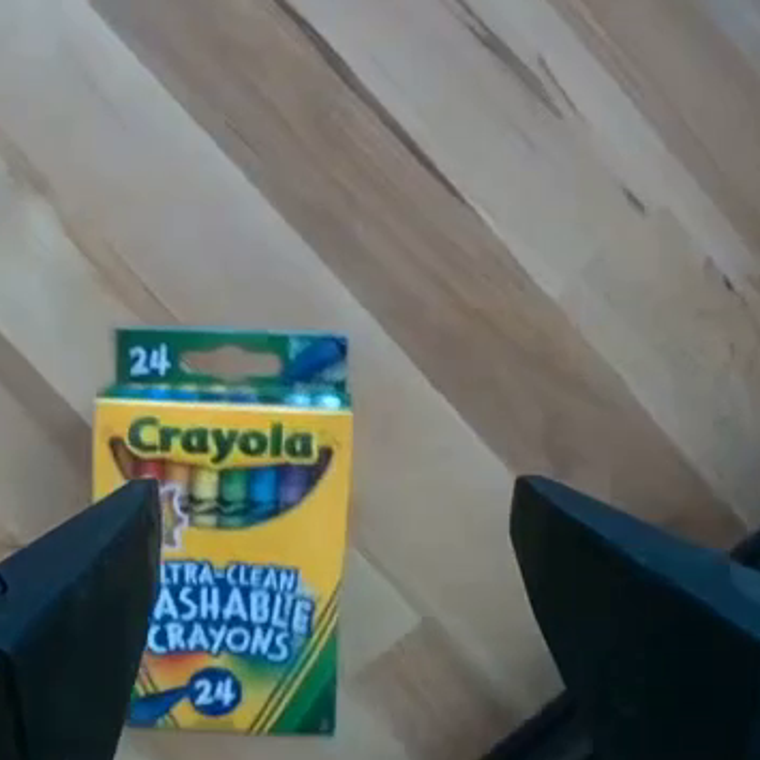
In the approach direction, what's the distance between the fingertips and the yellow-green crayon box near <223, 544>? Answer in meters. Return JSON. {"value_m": 0.069}
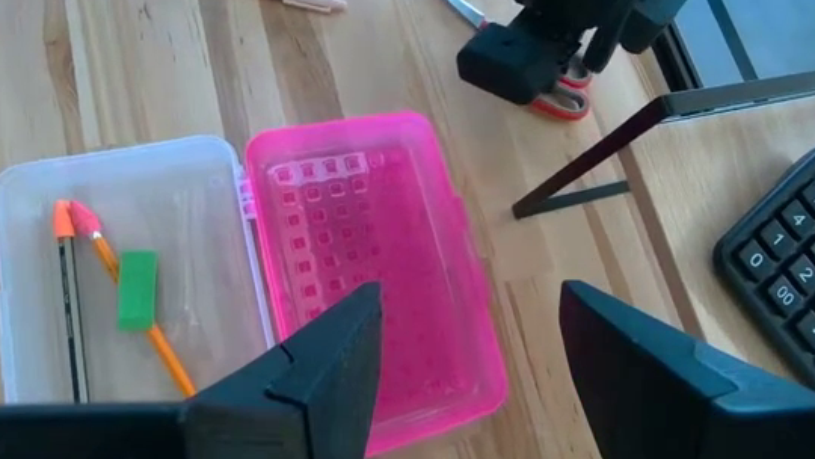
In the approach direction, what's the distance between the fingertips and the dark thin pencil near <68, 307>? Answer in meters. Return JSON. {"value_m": 0.162}
